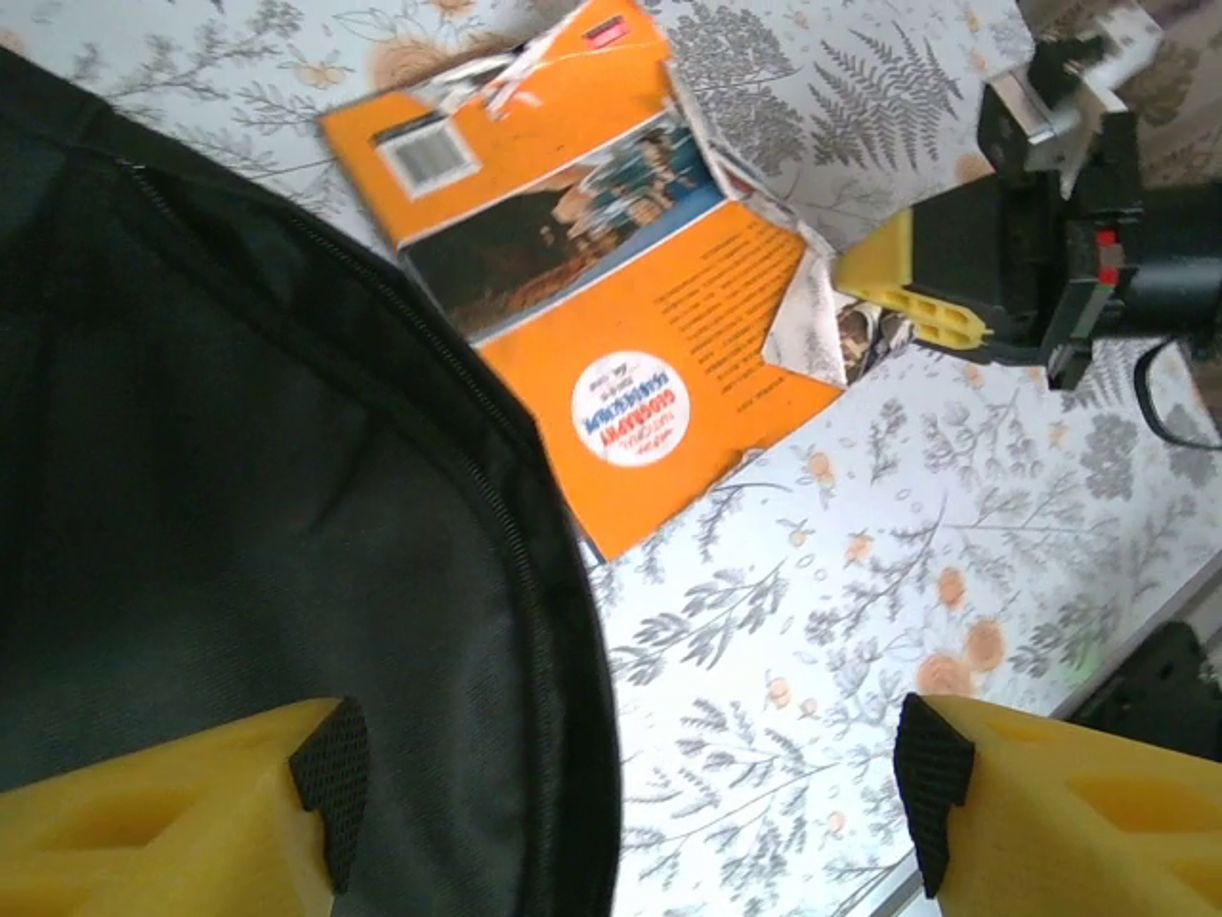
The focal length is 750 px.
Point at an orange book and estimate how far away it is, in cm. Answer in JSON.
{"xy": [548, 201], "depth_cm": 32.6}
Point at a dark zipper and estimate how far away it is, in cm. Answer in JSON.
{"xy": [541, 660], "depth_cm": 23.3}
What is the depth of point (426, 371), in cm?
22.9
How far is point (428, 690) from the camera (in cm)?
22.5
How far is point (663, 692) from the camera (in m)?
0.329
